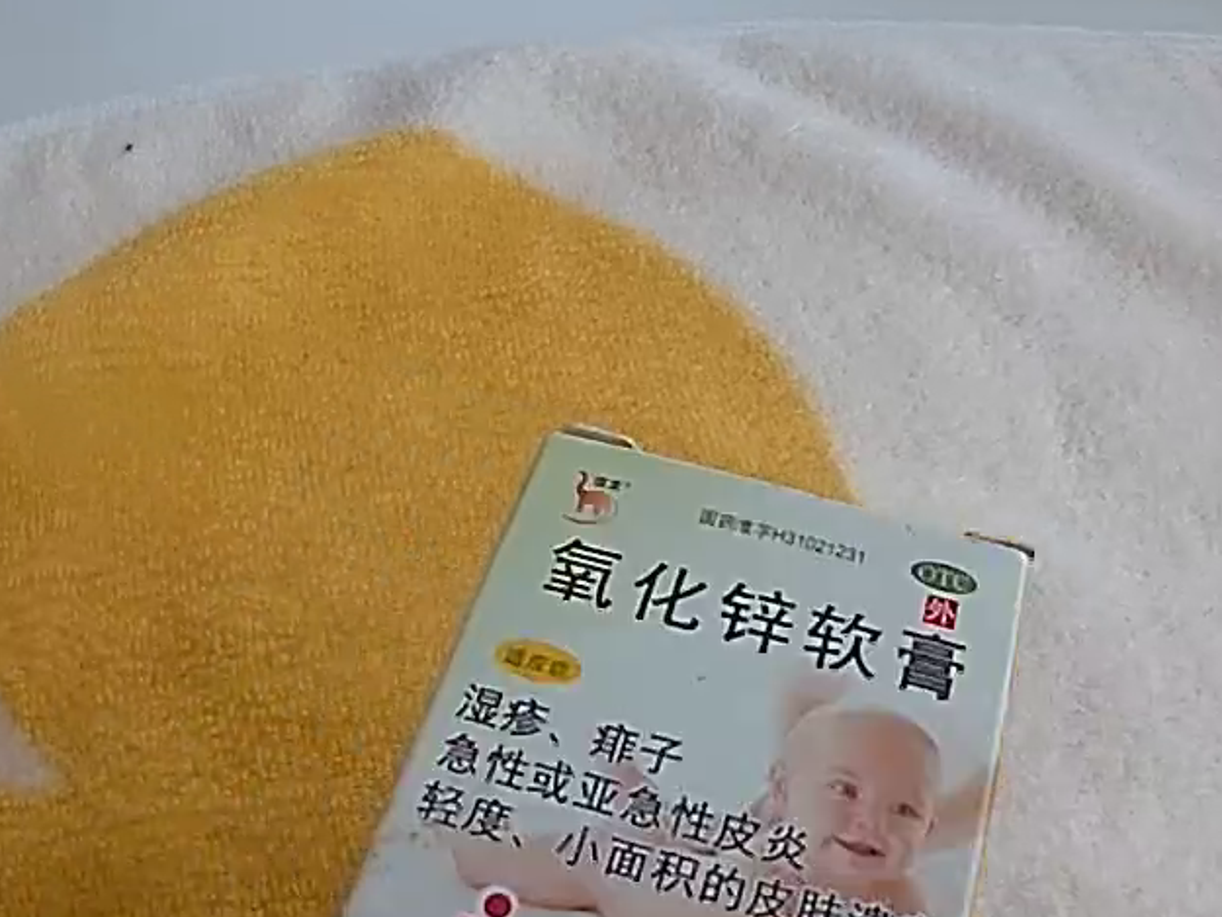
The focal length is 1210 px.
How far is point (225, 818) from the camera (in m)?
0.168
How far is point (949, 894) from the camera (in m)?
0.087
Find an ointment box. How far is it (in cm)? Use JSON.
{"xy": [669, 873], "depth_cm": 8.7}
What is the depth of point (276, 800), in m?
0.170
